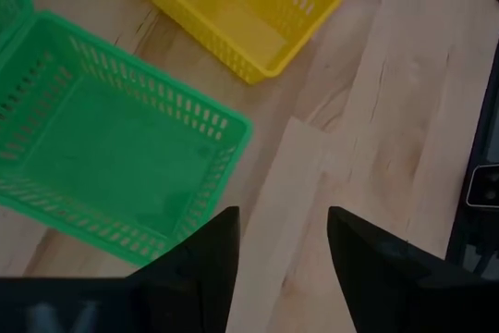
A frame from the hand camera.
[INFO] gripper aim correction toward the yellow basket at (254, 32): left by 2 centimeters, up by 8 centimeters
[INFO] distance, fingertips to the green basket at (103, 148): 18 centimeters
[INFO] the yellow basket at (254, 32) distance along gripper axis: 20 centimeters
